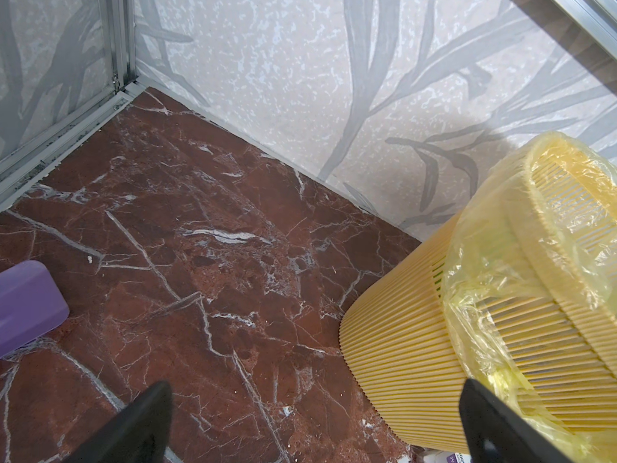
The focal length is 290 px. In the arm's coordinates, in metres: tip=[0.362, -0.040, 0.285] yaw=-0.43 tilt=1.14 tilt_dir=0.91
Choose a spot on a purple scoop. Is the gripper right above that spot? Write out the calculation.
Purple scoop: at (10, 308)
Where the gripper would land: (192, 437)
Gap right in the image ≈ -0.182 m
Gap up in the image ≈ 0.089 m
Image right, in the arm's axes = (cos(yaw), sin(yaw)) = (cos(-0.43), sin(-0.43)) = (0.909, -0.417)
Image up, in the arm's axes = (-sin(yaw), cos(yaw)) = (0.417, 0.909)
Move = gap right × image right + gap up × image up = -0.182 × (0.909, -0.417) + 0.089 × (0.417, 0.909) = (-0.128, 0.157) m
Goal = tip + move = (0.362, -0.040) + (-0.128, 0.157) = (0.234, 0.117) m
Length of the move = √((-0.128)² + 0.157²) = 0.203 m
Lined up (within 0.02 m)? 0.203 ≥ 0.02, so no
